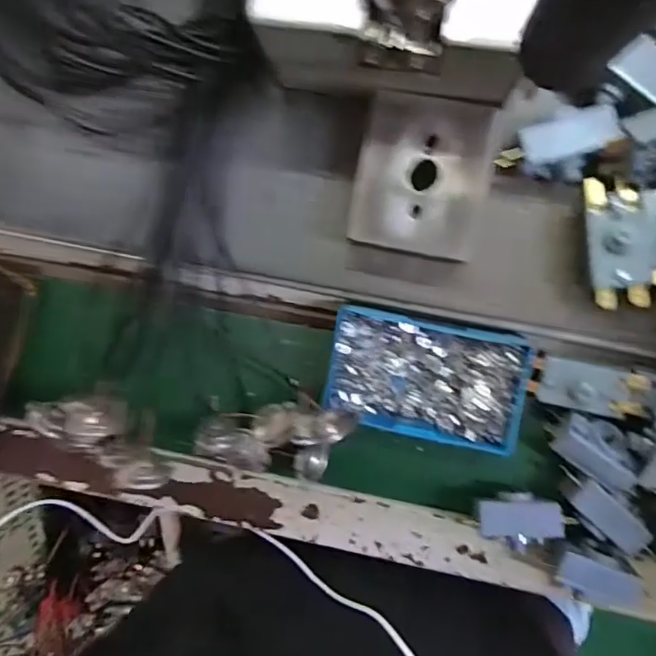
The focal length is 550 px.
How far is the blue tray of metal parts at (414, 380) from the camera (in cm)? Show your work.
Opposite edges: (329, 359), (526, 397)
Actual size: about 12.2 cm
Size in pixels = sqrt((526 - 329)^2 + (397 - 359)^2) = 201 px
Depth = focal length * actual size / size in pixels = 550 * 12.2 / 201 = 33.4 cm
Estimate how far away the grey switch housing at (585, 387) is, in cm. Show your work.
Opposite edges: (533, 381), (655, 403)
Actual size: about 7.3 cm
Size in pixels = sqrt((655 - 533)^2 + (403 - 381)^2) = 124 px
Depth = focal length * actual size / size in pixels = 550 * 7.3 / 124 = 32.4 cm
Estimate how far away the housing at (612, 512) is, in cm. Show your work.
Opposite edges: (567, 480), (646, 548)
Actual size: about 6.2 cm
Size in pixels = sqrt((646 - 567)^2 + (548 - 480)^2) = 104 px
Depth = focal length * actual size / size in pixels = 550 * 6.2 / 104 = 32.8 cm
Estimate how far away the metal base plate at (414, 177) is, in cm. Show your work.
Opposite edges: (439, 98), (408, 253)
Actual size: about 8.3 cm
Size in pixels = sqrt((439 - 408)^2 + (253 - 98)^2) = 158 px
Depth = focal length * actual size / size in pixels = 550 * 8.3 / 158 = 28.9 cm
